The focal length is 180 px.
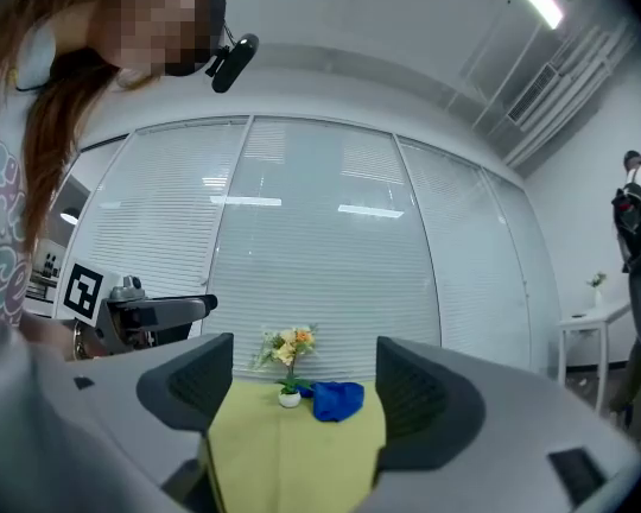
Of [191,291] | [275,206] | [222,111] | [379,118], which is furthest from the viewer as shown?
[379,118]

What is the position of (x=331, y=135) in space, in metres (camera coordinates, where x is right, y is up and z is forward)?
(0.093, 0.823, 1.082)

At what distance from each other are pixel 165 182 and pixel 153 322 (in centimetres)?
107.6

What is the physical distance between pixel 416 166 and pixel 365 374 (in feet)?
4.291

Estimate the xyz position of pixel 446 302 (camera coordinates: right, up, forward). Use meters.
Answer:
(0.657, -0.238, 0.830)

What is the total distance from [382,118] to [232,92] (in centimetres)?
134.3

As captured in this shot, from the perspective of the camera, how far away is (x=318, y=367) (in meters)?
0.651

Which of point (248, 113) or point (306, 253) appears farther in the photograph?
point (248, 113)

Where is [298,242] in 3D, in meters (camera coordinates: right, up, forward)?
(-0.098, 0.061, 0.797)

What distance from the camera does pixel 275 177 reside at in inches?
34.98

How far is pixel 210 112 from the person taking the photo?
97.4 centimetres

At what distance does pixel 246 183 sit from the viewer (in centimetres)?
84.6

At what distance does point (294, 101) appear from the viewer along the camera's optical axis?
1.142 meters

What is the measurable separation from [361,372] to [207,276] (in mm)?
759

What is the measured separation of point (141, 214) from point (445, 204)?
6.103 feet

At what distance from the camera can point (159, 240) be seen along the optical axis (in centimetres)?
67.0

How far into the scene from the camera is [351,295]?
768 millimetres

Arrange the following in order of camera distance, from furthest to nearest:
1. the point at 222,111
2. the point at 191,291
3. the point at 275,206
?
the point at 222,111 > the point at 275,206 > the point at 191,291

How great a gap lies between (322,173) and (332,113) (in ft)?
2.201

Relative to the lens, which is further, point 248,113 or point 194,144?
point 248,113

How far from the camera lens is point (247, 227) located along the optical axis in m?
0.774

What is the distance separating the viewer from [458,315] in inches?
32.31

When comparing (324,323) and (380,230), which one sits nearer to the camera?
(324,323)
